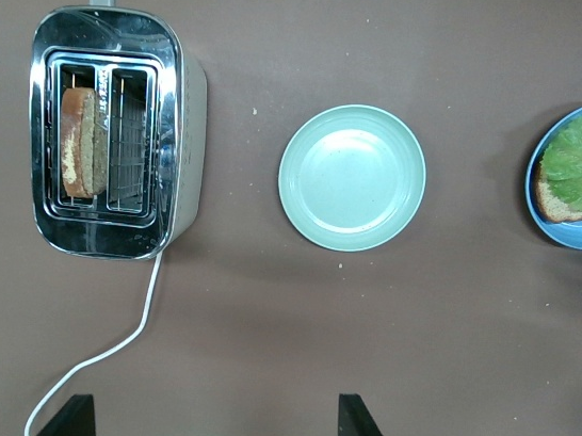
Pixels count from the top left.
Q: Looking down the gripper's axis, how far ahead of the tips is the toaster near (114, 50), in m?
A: The toaster near (114, 50) is 0.246m ahead.
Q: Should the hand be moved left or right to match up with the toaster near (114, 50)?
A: Left, as far as I can tell.
